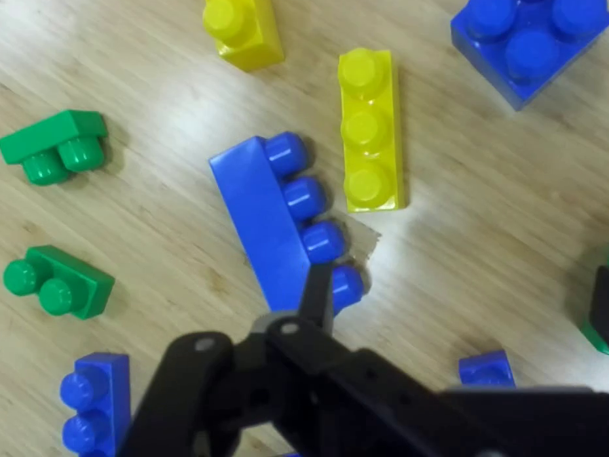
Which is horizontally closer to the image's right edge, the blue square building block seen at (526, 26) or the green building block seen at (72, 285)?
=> The blue square building block.
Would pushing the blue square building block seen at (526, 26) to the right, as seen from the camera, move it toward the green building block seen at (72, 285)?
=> No.
